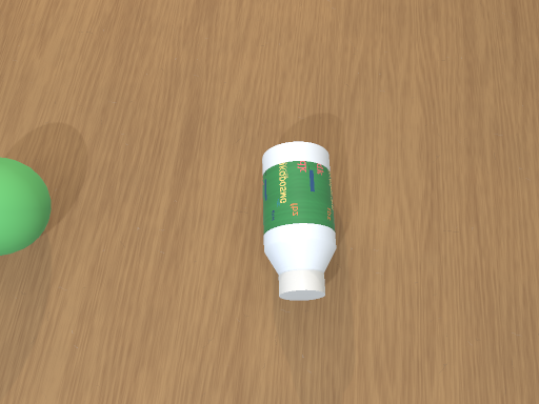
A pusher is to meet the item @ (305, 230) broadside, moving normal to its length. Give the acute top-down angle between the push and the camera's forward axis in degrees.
89°

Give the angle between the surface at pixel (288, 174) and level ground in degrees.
16°

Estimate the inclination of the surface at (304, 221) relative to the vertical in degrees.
84°

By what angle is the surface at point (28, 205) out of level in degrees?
64°

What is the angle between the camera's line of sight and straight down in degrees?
23°

